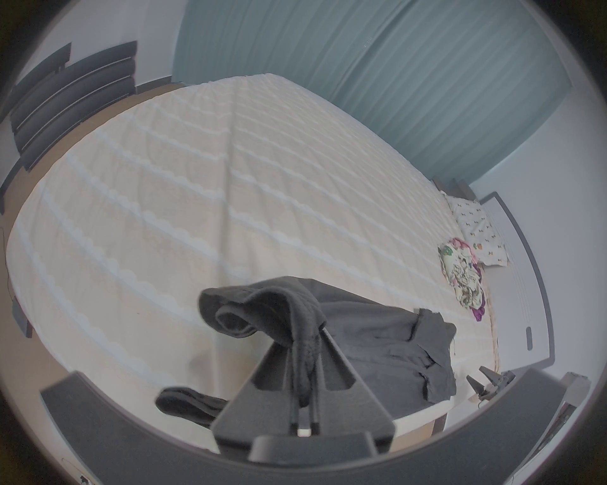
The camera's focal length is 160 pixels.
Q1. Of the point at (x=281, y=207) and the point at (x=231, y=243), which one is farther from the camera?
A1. the point at (x=281, y=207)

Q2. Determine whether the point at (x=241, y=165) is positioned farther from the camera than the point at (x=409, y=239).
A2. no

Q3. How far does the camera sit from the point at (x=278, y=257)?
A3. 22.6 cm

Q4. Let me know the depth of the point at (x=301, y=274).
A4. 23.1 cm

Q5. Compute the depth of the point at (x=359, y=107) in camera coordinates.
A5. 107.0 cm

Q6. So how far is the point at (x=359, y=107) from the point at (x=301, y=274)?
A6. 150.8 cm

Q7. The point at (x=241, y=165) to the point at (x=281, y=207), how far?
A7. 11.1 cm

